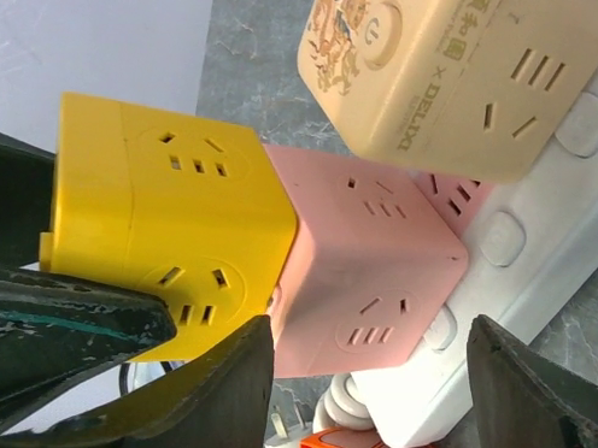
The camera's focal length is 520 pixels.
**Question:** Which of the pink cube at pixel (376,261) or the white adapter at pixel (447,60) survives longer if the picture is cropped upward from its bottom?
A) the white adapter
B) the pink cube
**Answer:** A)

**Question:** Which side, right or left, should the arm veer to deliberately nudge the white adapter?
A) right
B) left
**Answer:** A)

